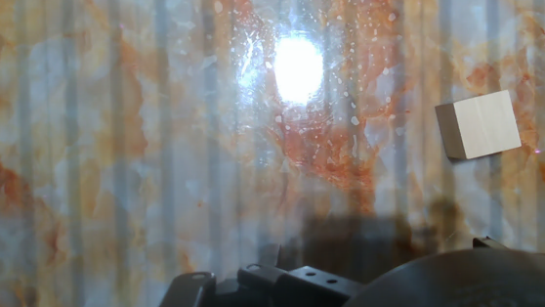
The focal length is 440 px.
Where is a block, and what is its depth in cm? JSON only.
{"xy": [476, 119], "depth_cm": 37.9}
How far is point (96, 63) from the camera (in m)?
0.427
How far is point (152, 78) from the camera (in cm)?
42.7
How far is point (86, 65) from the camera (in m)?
0.427
